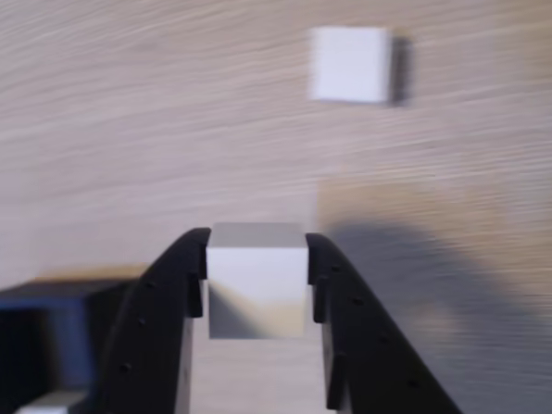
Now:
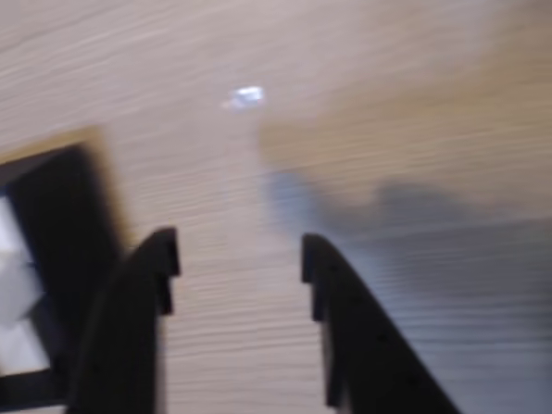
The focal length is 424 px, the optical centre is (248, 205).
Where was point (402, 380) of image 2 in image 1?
on the gripper
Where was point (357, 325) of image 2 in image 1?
on the gripper
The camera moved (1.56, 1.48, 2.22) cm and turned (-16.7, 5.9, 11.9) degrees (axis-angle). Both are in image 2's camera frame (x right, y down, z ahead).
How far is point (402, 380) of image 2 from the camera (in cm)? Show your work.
In image 1: it moves with the camera, so can't triangulate
Estimated depth ≈ 7.1 cm
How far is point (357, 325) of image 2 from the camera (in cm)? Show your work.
In image 1: it moves with the camera, so can't triangulate
Estimated depth ≈ 8.6 cm
